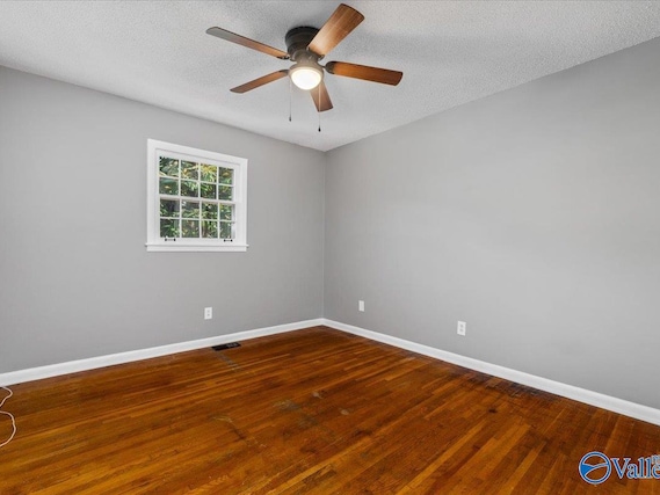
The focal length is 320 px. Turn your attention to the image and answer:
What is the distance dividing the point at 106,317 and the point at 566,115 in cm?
427

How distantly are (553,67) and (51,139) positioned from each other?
4.11m

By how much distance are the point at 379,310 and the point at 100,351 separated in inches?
113

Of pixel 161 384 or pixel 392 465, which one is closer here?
pixel 392 465

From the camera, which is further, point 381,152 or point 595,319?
point 381,152

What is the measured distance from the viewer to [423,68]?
8.25 feet

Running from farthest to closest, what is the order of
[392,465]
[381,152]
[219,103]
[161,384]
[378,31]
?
[381,152] > [219,103] > [161,384] > [378,31] > [392,465]

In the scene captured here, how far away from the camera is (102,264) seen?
294 cm

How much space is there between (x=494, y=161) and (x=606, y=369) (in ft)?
5.99

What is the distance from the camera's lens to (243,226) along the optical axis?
3.88m

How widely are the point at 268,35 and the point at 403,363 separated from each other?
2.96 meters

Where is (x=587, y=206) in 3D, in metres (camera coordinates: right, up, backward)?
(1.92, 0.30, -2.42)

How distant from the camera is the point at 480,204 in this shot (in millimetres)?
3024

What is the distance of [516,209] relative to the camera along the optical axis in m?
2.79

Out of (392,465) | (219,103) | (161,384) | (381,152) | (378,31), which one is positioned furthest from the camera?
(381,152)

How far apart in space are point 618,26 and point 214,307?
4068 mm

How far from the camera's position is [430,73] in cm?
258

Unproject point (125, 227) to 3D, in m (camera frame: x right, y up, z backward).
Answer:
(-1.95, 0.19, -3.06)

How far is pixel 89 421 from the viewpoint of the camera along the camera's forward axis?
6.69 ft

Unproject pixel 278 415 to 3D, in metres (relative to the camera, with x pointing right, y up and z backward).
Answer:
(-0.34, -1.12, -2.15)

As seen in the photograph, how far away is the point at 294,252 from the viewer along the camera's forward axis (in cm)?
436

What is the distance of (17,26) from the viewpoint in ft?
6.79
